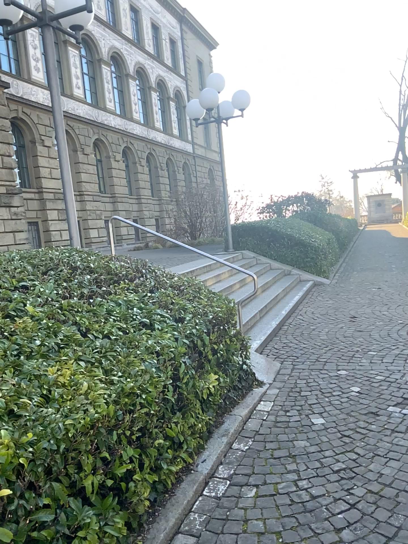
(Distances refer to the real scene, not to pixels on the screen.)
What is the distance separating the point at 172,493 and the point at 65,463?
97 cm

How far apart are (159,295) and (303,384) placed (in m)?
1.68

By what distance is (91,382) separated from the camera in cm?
228

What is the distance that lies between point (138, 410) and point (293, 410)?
1.79m

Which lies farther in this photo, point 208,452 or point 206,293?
point 206,293

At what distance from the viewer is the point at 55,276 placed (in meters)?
3.34

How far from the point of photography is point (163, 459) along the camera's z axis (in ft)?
8.52

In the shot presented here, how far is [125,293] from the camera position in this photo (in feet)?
11.6

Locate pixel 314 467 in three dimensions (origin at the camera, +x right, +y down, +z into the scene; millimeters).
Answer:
(708, 1279, 2863)

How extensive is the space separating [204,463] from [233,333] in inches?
57.4

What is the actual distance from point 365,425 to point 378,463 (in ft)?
1.80

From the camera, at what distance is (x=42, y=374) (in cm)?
216

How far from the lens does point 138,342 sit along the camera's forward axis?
9.51 ft

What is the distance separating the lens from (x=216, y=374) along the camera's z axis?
11.6 ft

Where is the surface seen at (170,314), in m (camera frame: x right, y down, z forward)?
(-0.26, 0.38, 3.56)

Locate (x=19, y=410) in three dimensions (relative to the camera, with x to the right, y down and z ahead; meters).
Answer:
(-0.77, 0.60, 1.89)

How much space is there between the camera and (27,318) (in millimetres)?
2553

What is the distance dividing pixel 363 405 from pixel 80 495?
256cm

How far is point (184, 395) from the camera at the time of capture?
300 centimetres
